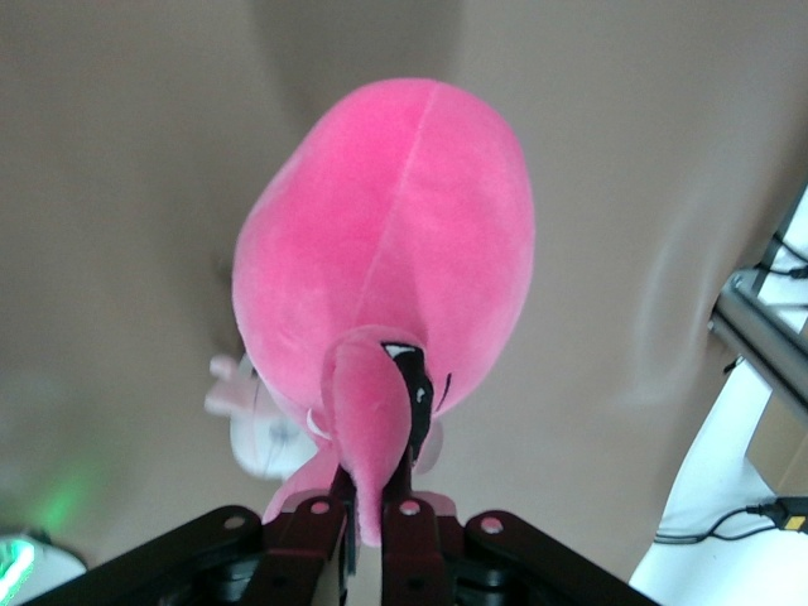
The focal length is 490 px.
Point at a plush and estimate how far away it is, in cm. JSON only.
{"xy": [383, 264], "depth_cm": 17.0}
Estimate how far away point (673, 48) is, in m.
0.384
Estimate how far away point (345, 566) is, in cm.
12.3
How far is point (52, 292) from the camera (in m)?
0.532
